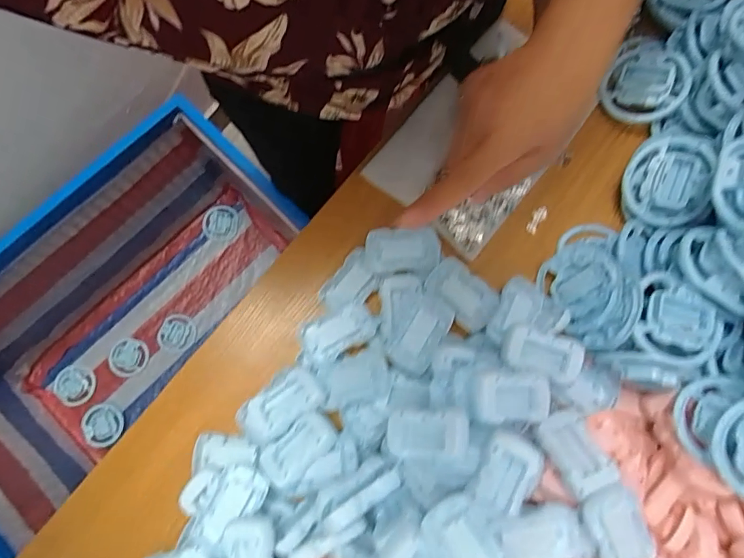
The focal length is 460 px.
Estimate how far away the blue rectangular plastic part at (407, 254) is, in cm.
57.4
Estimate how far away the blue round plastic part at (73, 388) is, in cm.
125.4
